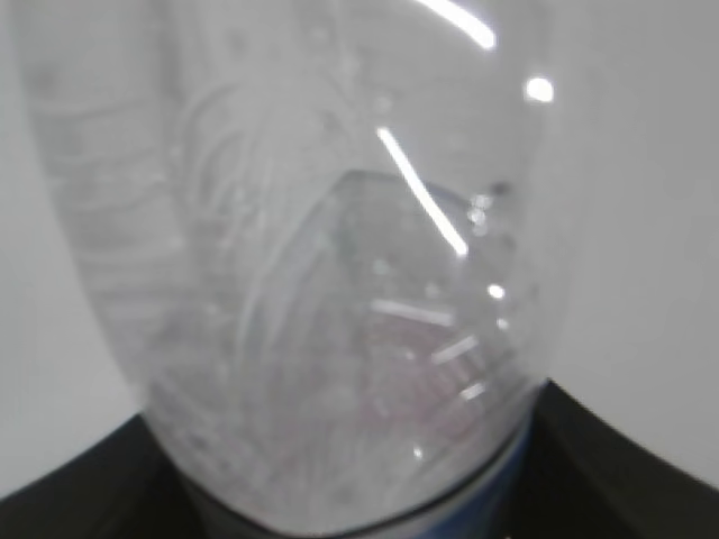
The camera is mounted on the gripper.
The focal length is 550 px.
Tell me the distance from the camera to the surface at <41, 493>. 2.7 inches.
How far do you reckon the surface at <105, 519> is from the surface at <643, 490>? 2.5 inches.
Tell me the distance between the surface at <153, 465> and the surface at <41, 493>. 0.5 inches.
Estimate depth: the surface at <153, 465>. 2.9 inches.
